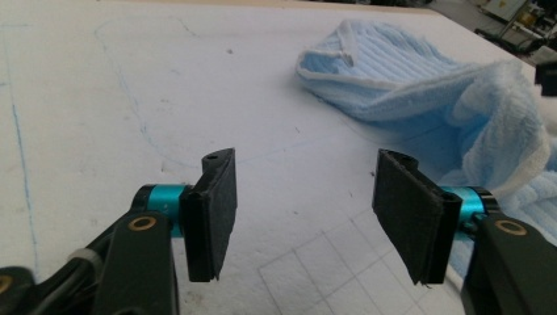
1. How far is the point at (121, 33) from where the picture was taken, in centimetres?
21.8 cm
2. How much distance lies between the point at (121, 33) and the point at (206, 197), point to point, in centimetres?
20.9 cm
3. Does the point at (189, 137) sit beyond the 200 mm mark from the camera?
no
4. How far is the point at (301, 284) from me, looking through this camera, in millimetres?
123 mm
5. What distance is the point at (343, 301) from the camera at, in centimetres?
12.3 cm
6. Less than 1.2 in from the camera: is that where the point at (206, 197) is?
no
